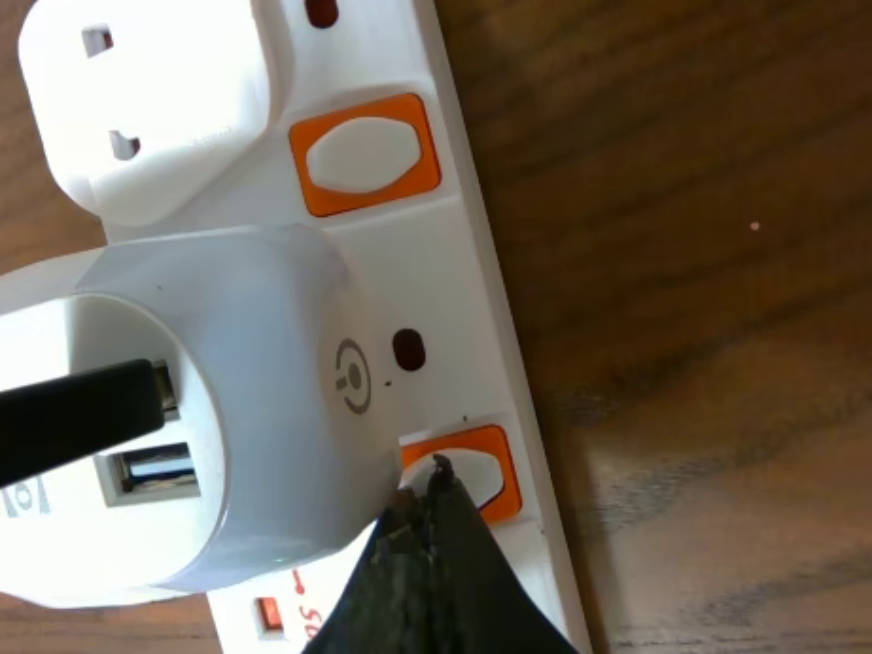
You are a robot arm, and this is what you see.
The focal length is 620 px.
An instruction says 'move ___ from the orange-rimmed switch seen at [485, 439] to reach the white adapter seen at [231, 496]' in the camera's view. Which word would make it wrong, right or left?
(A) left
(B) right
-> B
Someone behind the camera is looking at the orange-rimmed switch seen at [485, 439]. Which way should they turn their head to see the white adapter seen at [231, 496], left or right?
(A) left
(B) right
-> A
